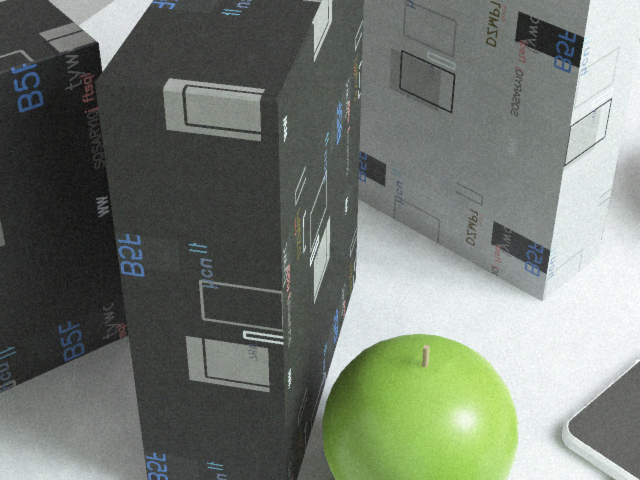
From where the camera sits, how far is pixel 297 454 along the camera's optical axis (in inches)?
20.35

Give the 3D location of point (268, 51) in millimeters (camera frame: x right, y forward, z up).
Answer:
(-18, 408, 65)

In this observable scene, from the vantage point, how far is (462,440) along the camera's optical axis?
1.510ft

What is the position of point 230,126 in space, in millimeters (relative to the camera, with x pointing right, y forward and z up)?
(-30, 392, 38)

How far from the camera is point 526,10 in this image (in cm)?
54.0

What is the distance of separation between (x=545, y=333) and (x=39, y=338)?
0.25 metres

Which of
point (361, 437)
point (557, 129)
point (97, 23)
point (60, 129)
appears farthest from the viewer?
point (97, 23)

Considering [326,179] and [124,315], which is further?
[124,315]

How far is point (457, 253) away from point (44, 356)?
0.751ft

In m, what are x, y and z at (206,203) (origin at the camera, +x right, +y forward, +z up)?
(-0.040, 0.414, 0.013)

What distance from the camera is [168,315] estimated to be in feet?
1.48

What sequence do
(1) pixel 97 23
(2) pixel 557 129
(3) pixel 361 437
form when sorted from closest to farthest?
(3) pixel 361 437
(2) pixel 557 129
(1) pixel 97 23

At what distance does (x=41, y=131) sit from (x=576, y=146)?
250 mm

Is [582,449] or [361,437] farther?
[582,449]

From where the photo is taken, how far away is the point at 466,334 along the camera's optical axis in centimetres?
60.1

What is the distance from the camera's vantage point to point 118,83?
39.1 centimetres

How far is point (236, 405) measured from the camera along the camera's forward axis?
475 mm

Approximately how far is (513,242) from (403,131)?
3.33 inches

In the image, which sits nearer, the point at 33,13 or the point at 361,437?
the point at 361,437

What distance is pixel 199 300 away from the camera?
44.4 cm

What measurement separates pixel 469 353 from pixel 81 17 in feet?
6.55

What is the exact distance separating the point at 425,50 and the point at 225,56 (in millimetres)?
213

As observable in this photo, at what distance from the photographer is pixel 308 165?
0.45m
